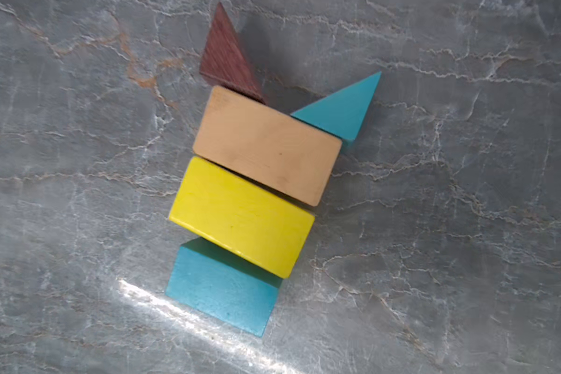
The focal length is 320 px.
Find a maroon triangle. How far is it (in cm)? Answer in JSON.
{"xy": [226, 68], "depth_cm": 13.5}
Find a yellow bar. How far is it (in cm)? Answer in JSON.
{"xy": [229, 210], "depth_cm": 14.0}
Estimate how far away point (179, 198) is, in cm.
14.1
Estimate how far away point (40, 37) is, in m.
0.170
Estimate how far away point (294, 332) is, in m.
0.174
